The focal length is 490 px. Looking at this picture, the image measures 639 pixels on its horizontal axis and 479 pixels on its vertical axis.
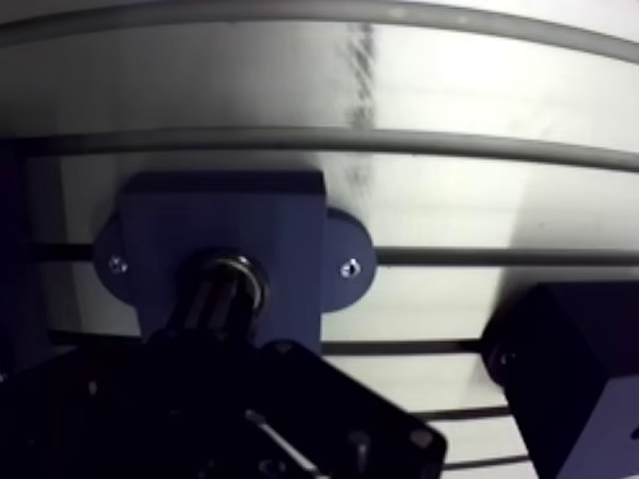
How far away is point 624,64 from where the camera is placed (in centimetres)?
16.9

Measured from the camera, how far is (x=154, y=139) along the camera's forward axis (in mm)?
184

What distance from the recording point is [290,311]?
186mm

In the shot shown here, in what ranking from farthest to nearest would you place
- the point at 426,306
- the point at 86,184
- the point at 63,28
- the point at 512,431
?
the point at 512,431, the point at 426,306, the point at 86,184, the point at 63,28

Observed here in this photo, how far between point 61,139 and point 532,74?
19.4 centimetres

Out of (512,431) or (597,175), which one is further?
(512,431)

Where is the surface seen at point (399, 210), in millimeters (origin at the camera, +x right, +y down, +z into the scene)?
(32, -12, 197)

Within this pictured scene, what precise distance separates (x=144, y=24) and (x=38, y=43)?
0.149 ft

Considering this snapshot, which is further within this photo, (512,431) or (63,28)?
(512,431)

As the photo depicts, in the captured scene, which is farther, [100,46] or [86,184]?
[86,184]

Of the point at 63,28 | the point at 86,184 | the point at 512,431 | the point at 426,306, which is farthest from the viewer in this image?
the point at 512,431

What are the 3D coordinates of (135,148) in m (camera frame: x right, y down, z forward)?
(-0.073, -0.037, 0.184)

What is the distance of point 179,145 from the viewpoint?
18.5cm

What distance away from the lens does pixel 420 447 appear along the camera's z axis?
0.305 ft

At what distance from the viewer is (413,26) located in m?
0.165

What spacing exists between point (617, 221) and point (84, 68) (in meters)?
0.242

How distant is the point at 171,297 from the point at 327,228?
2.60 inches

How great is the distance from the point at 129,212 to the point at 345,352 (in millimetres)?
122

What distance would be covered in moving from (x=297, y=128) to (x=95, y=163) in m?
0.084

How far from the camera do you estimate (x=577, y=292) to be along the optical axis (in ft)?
0.679

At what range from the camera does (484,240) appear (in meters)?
0.204

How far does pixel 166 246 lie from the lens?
17.3 cm

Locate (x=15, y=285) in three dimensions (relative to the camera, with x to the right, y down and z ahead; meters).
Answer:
(-0.144, 0.021, 0.199)
